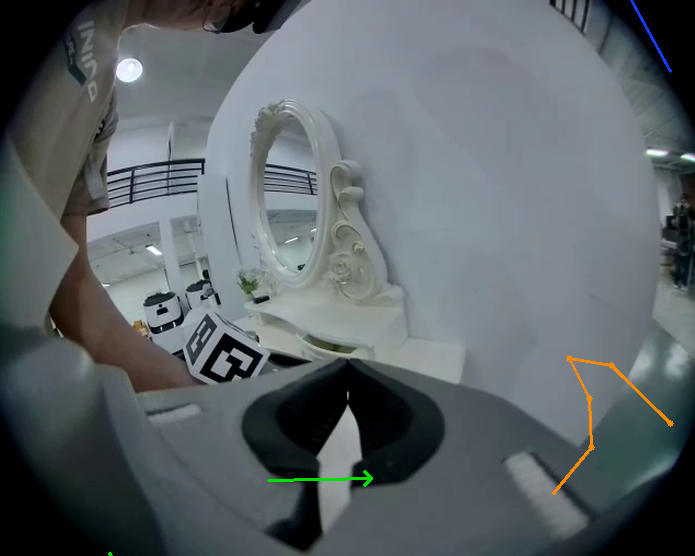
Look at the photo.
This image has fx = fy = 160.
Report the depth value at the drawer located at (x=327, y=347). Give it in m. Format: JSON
{"estimate_m": 0.313}

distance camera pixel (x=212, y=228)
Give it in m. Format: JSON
{"estimate_m": 1.094}

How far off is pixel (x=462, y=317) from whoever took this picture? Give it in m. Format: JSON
{"estimate_m": 0.280}

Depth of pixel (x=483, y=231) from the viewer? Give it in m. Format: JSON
{"estimate_m": 0.226}

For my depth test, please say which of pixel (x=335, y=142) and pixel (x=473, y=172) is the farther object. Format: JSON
{"estimate": "pixel (x=335, y=142)"}

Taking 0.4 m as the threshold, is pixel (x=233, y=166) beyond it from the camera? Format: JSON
{"estimate": true}

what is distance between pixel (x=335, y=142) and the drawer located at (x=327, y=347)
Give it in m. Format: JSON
{"estimate_m": 0.477}

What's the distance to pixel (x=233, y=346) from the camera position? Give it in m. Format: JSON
{"estimate_m": 0.151}

